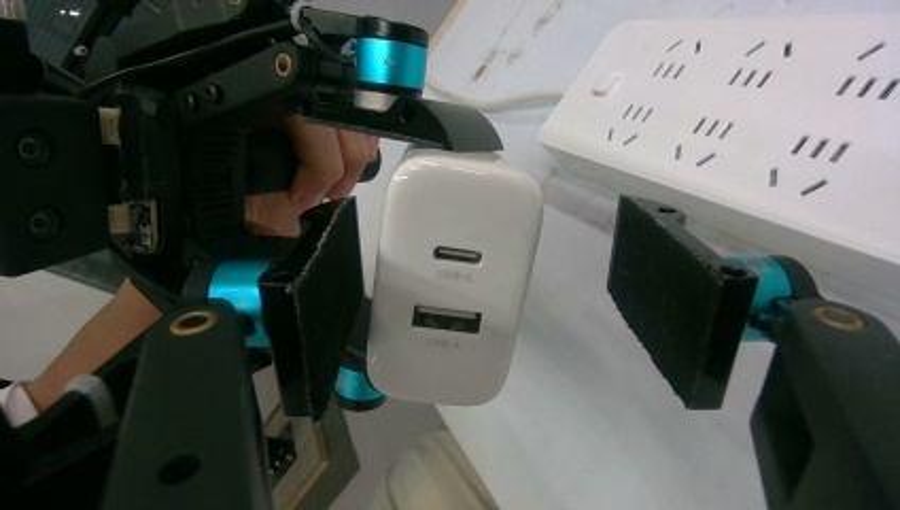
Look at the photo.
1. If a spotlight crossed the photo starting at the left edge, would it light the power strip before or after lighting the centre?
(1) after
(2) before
1
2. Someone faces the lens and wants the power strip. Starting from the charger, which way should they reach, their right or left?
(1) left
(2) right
1
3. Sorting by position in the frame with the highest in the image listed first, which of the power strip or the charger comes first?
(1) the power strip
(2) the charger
1
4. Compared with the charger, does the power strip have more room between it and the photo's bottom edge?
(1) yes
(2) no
1
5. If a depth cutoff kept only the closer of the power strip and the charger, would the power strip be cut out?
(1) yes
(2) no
1
